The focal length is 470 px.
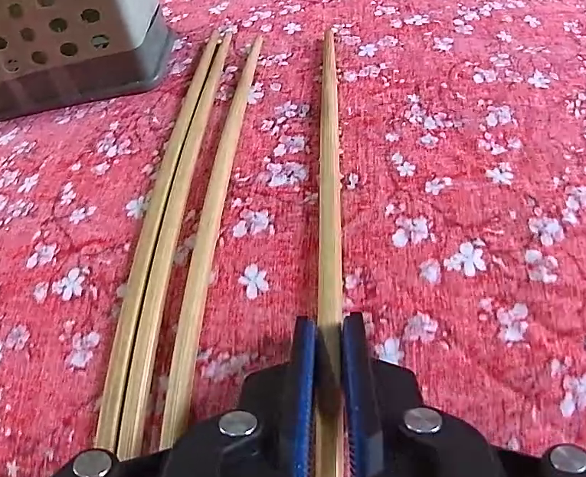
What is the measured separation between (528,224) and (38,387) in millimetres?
168

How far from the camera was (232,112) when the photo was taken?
0.603 ft

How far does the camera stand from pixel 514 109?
175mm

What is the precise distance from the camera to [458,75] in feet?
0.625

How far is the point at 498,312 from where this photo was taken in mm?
127

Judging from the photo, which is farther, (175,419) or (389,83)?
(389,83)

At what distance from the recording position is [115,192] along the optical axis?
0.570 feet

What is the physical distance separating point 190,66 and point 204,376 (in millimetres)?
154

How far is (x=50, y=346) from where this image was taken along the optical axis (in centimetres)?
13.9

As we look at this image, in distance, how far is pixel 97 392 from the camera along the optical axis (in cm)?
12.9

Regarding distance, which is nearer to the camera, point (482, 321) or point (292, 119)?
point (482, 321)

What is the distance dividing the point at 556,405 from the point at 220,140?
0.146 meters

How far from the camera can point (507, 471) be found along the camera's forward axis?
0.067 m

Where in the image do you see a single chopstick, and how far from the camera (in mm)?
(328, 172), 162 mm

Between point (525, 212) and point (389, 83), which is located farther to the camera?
point (389, 83)

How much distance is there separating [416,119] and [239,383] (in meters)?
0.118

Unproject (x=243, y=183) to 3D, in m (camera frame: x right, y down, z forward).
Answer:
(-0.018, -0.020, 0.168)

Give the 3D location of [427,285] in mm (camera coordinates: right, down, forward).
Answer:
(39, 14, 135)
